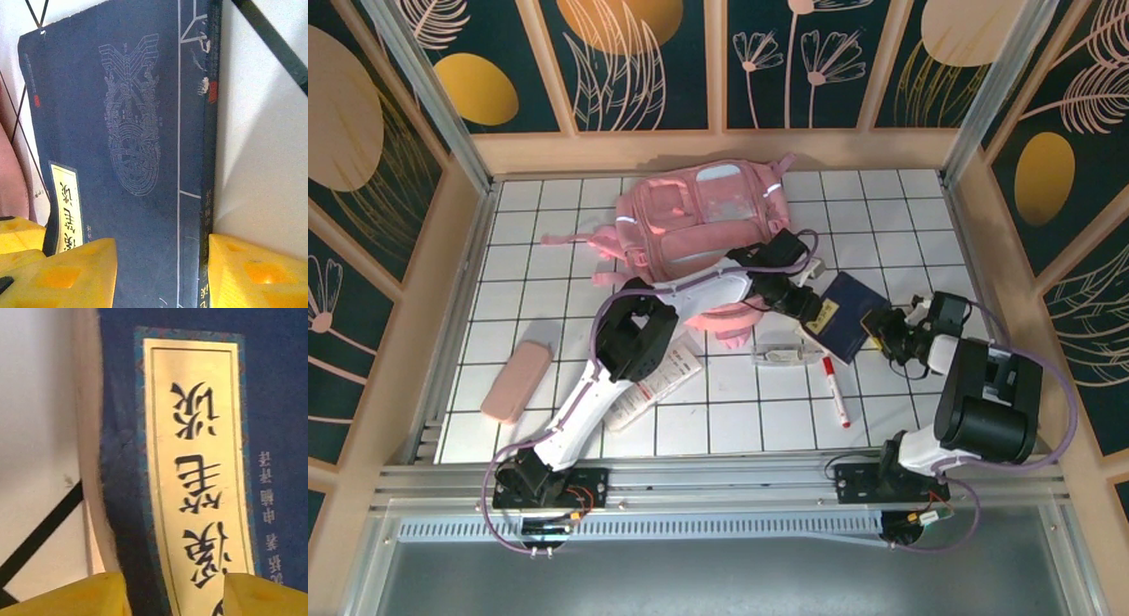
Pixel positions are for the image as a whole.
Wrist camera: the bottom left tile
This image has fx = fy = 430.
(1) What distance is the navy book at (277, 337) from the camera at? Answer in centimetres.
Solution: Its depth is about 12.1 cm.
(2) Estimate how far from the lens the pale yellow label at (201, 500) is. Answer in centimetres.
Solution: Roughly 10.9 cm.
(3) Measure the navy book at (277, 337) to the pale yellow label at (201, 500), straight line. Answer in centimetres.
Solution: Approximately 5.3 cm.
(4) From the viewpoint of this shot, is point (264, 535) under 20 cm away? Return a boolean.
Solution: true
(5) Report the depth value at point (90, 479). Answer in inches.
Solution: That's 4.1 in.
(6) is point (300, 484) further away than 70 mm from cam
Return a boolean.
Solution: true
